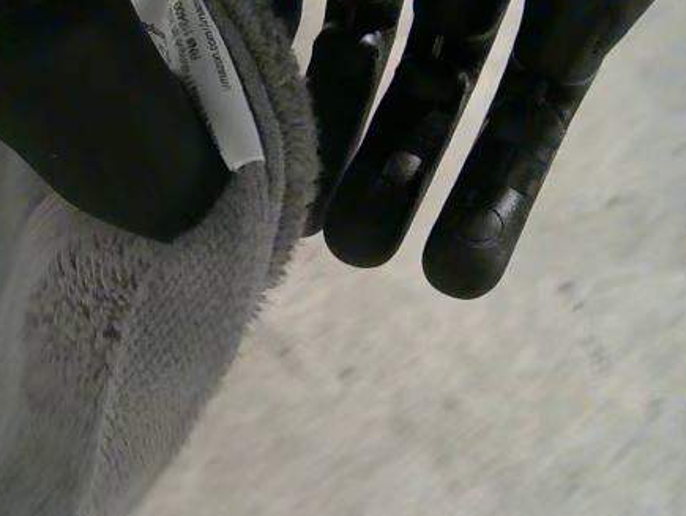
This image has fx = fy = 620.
Judging by depth only, is the point at [672, 87] nearer to the viewer than the point at [589, 371]? Answer: no
Please report the distance between the lens and the point at [325, 441]. Tell me briefly. Answer: Looks like 56.8 cm.
the depth at the point at [387, 482]? Tell me briefly. Answer: Its depth is about 56.9 cm.
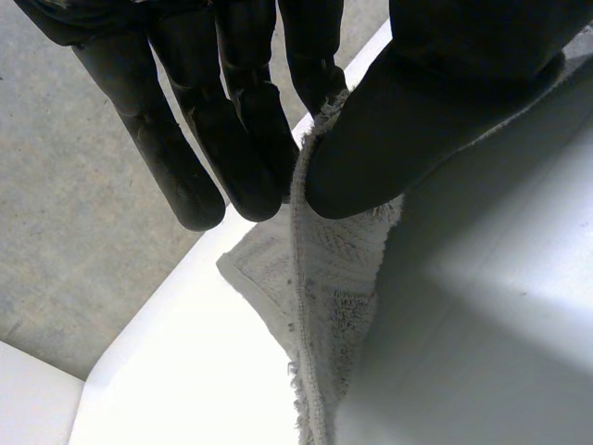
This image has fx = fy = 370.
Judging by depth only, is the point at [77, 75] nearer to the viewer than the point at [440, 369]? Answer: no
Please report the distance between the lens and the point at [69, 269]. Tell me briefly. Answer: Looks like 59.2 cm.
the depth at the point at [508, 161]? Tell me briefly. Answer: Its depth is about 22.0 cm.
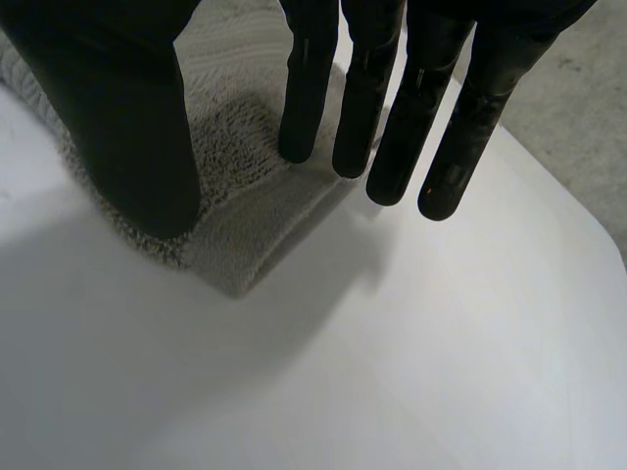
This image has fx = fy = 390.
Judging by depth only, is the point at [58, 219] nearer to the viewer than the point at [392, 347]? Answer: yes
Please report the distance between the lens and the point at [433, 423]. Tell me briefly. Answer: Looks like 14.3 cm.
the depth at the point at [569, 84]? Tell me briefly. Answer: Its depth is about 51.2 cm.
